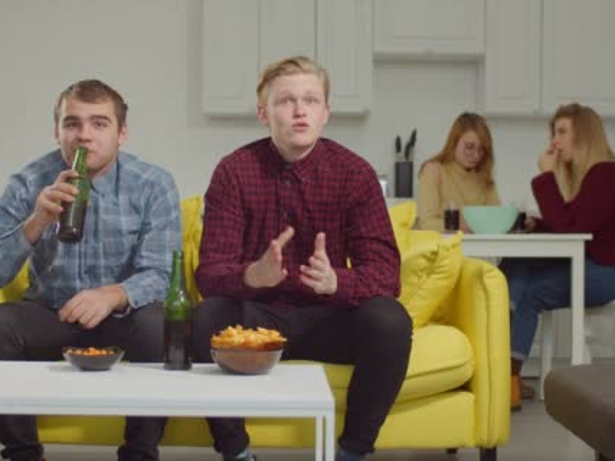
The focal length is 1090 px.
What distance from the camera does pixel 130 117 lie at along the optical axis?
581 centimetres

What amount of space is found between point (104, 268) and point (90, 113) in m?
0.38

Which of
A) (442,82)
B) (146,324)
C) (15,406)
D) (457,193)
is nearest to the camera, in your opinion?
(15,406)

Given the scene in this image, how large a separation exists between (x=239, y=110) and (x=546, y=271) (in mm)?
2094

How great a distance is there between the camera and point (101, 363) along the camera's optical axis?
2.01 m

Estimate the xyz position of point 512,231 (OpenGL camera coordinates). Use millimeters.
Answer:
(806, -3, -4307)

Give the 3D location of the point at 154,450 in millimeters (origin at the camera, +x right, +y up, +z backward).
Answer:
(-336, -483, -2385)

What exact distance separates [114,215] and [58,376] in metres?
0.77

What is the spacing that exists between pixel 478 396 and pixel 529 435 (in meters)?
0.95

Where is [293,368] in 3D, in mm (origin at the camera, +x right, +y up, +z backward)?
(-28, -271, -2143)

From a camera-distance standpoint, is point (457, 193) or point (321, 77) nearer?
point (321, 77)

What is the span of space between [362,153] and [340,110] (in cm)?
35

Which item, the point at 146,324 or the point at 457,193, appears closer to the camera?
the point at 146,324

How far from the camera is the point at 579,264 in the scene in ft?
12.6

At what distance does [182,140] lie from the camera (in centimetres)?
584

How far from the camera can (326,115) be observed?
2.67 meters

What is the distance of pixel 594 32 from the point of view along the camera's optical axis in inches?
224

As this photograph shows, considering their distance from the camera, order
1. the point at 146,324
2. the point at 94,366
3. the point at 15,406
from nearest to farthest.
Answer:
the point at 15,406
the point at 94,366
the point at 146,324

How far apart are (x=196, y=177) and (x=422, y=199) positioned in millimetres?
1413

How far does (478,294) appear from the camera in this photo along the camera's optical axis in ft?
8.80

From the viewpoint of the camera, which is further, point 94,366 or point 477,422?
point 477,422

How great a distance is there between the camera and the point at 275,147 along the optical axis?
8.92 feet

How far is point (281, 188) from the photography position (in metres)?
2.67
